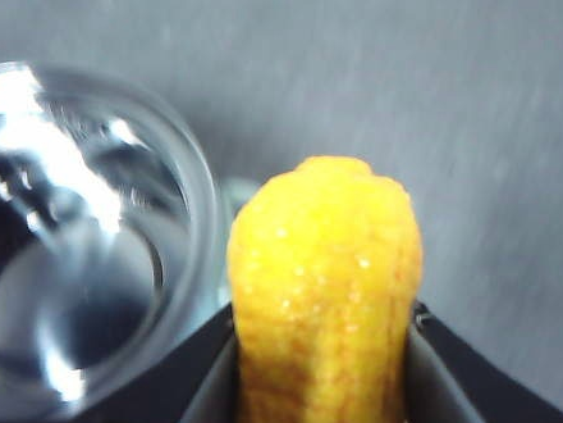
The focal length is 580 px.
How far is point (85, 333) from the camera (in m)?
0.389
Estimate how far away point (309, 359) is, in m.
0.098
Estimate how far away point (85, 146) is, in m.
0.379
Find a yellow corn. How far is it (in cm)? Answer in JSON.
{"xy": [325, 281], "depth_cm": 10.0}
